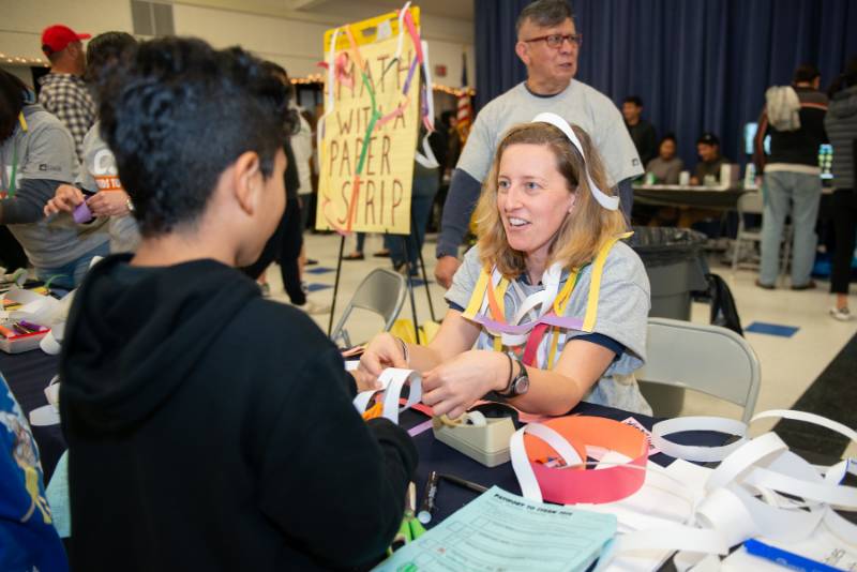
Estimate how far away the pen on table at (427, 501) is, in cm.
93.9
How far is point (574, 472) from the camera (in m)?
0.94
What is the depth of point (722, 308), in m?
2.57
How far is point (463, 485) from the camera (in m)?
0.98
